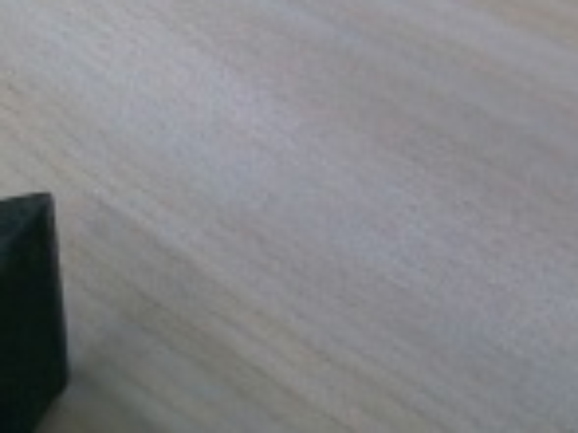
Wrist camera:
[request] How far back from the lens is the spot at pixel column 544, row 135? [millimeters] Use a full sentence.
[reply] The distance from the camera to the spot at pixel column 544, row 135 comes out to 110 mm.
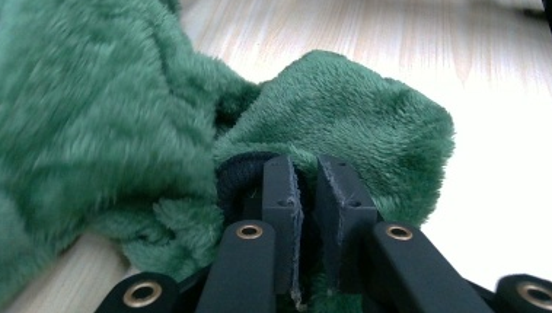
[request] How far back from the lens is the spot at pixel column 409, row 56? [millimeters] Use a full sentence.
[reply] The distance from the camera to the spot at pixel column 409, row 56 comes out to 196 mm.
